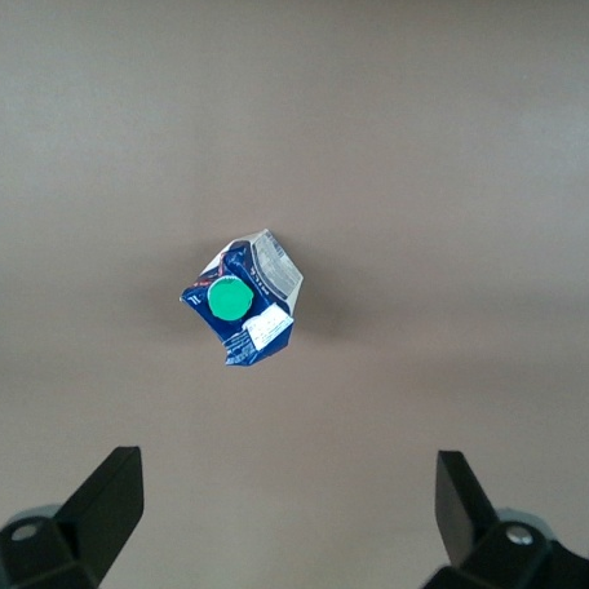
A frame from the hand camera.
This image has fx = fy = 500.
How far is the green cap from the end effector fingertips? (in mm)
224 mm
